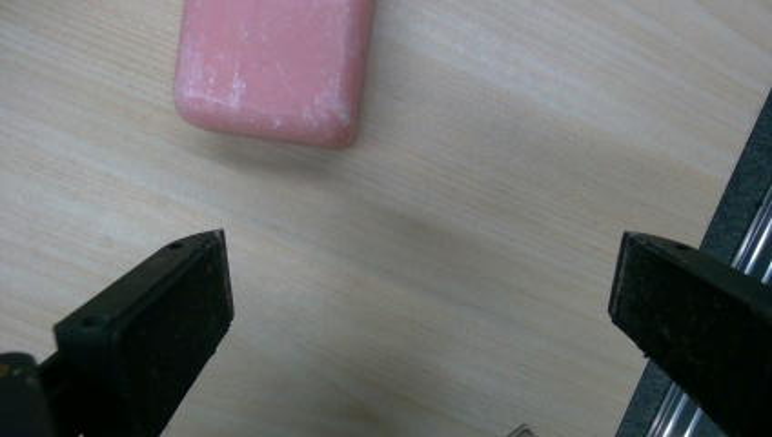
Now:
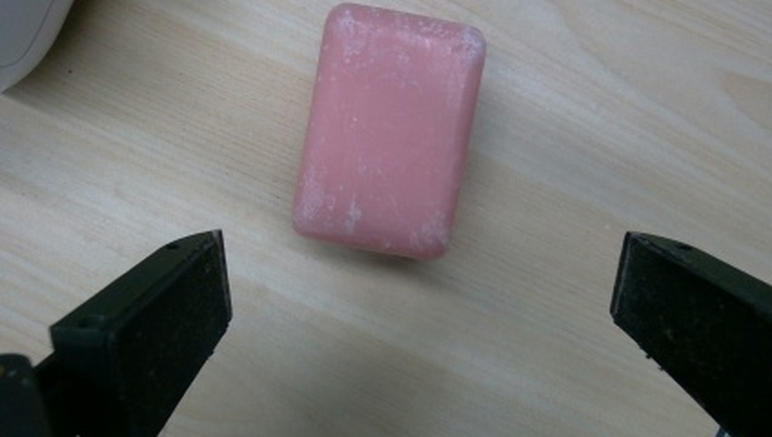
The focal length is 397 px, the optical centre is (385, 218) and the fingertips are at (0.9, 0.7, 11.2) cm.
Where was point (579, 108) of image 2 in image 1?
out of view
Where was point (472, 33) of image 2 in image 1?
out of view
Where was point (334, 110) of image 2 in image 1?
out of view
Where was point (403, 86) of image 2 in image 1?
out of view
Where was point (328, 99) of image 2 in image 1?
out of view
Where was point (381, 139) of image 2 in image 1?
[264, 0]
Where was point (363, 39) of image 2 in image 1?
out of view
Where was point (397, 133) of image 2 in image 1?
out of view
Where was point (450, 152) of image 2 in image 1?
[344, 12]
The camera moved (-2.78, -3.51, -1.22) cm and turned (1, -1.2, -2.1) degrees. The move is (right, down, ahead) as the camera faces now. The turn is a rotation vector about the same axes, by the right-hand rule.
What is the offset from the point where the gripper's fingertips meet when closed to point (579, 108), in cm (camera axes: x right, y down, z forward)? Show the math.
In image 1: out of view, so can't triangulate
Estimated depth ≈ 15.3 cm
Right of the camera = (x − centre x) × depth / focal length = (579 − 385) × 15.3 / 397 = 7.5 cm
Down from the camera = (y − centre y) × depth / focal length = (108 − 218) × 15.3 / 397 = -4.2 cm
Offset = (right, down, depth) − fingertips = (7.5, -4.2, 15.3) − (0.9, 0.7, 11.2) = (6.6, -4.9, 4.1) cm
Would the fingertips close on that exact spot? no
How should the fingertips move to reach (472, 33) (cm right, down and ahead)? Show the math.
In image 1: out of view, so can't triangulate
Estimated depth ≈ 12.4 cm
Right of the camera = (x − centre x) × depth / focal length = (472 − 385) × 12.4 / 397 = 2.7 cm
Down from the camera = (y − centre y) × depth / focal length = (33 − 218) × 12.4 / 397 = -5.8 cm
Offset = (right, down, depth) − fingertips = (2.7, -5.8, 12.4) − (0.9, 0.7, 11.2) = (1.8, -6.5, 1.2) cm
Would the fingertips close on that exact spot? no
